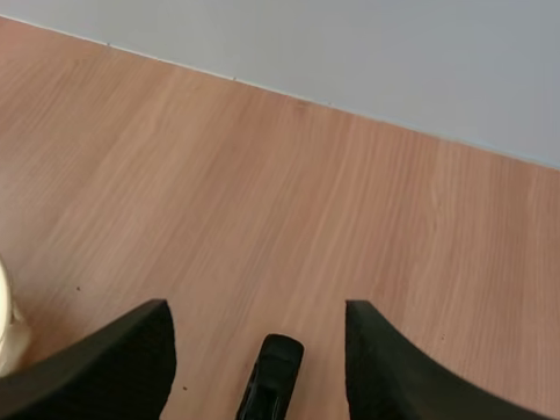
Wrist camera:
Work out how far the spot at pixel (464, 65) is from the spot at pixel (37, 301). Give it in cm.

35.5 centimeters.

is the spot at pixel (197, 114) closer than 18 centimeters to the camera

No.

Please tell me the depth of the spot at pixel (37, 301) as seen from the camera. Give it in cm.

32.1 centimeters.

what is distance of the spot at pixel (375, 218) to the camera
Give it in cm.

35.8 centimeters.

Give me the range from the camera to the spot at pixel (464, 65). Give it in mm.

334 millimeters.

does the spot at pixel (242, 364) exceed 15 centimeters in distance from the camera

Yes.

